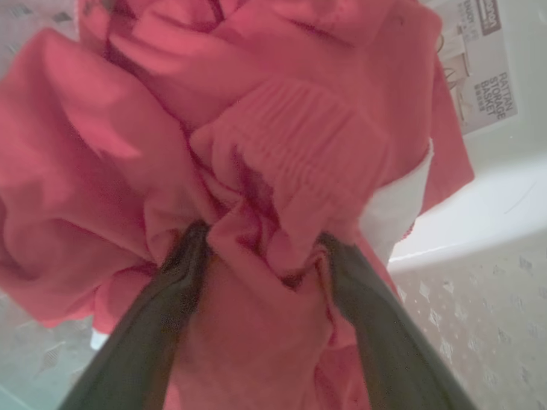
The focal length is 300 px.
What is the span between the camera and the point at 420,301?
0.181 m

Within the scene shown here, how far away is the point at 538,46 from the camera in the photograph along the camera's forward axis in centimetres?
11.3

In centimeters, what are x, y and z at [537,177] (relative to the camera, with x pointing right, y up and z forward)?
(12.8, 1.3, 13.9)

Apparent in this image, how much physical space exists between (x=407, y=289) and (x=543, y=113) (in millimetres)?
115

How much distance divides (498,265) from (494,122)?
0.085 metres

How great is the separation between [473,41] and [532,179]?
0.074 meters

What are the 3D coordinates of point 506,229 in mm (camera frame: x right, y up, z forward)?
(124, -13, 155)

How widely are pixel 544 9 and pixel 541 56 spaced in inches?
0.71

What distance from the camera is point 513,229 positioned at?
0.507 feet

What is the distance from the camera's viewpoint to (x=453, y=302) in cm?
17.1

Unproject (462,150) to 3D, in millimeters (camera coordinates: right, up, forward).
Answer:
(84, 24, 130)

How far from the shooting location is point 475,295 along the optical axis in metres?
0.166

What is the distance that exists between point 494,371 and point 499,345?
0.013 metres

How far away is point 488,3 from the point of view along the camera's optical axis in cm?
10.9

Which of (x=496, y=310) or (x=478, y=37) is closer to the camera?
(x=478, y=37)

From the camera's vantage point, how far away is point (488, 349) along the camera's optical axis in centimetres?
14.8

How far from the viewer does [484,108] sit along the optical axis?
0.128 metres

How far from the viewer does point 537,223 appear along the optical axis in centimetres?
15.1
